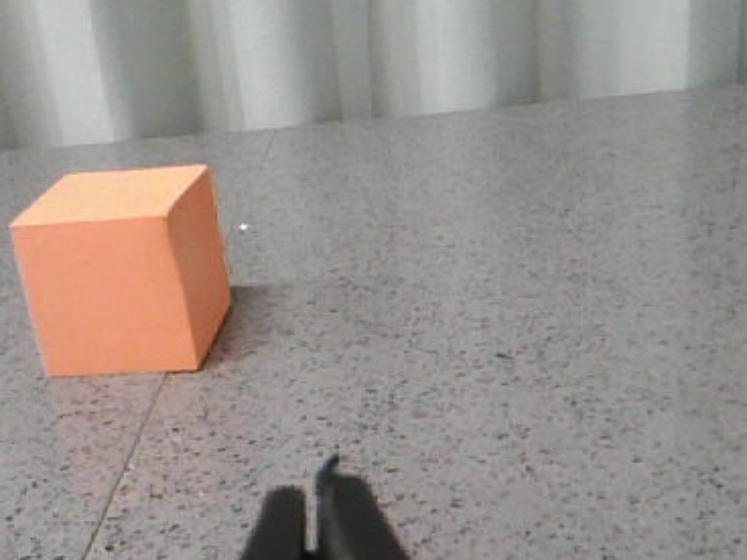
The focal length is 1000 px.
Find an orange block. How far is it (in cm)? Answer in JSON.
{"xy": [120, 268], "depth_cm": 36.0}
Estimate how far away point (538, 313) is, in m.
0.38
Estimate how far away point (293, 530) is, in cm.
9.9
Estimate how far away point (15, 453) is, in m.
0.33
